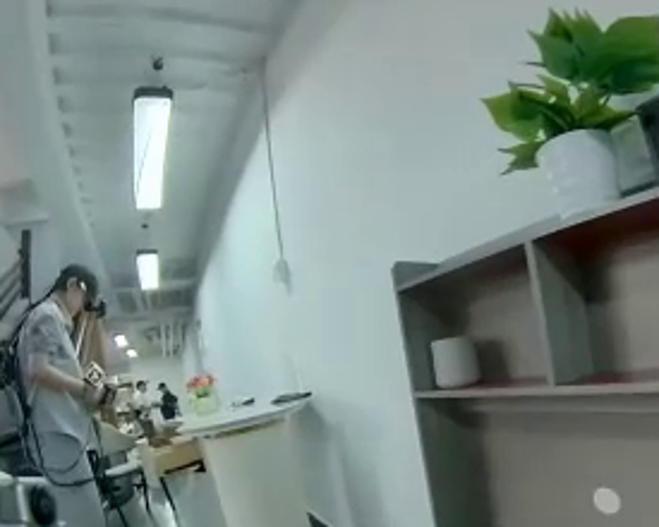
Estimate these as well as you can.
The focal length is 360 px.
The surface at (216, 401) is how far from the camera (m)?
Roughly 1.72 m.

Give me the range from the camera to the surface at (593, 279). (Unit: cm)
Close to 48 cm.

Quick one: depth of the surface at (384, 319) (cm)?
Roughly 101 cm from the viewpoint.

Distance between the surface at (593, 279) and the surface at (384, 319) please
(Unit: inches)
Close to 24 in.

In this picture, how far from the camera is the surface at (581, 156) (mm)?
It's roughly 386 mm from the lens.

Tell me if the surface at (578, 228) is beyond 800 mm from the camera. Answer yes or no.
no

